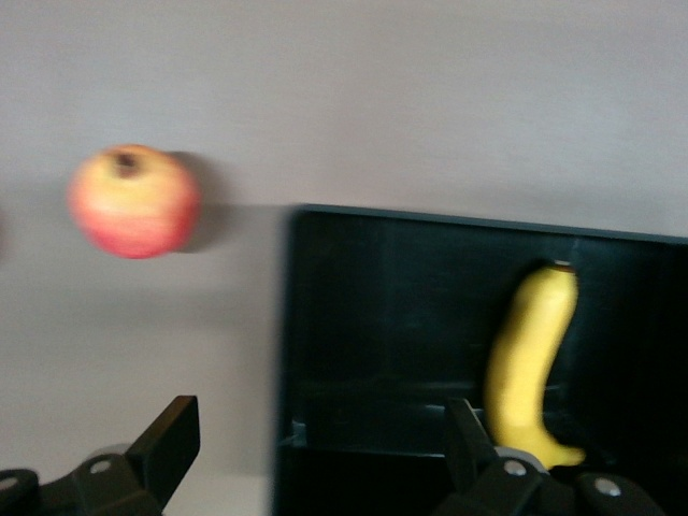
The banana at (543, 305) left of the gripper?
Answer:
no
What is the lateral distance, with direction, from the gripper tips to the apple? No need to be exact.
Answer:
left 124 mm
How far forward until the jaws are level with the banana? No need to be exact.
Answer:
approx. 155 mm
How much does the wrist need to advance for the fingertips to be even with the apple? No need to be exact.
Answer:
approx. 103 mm
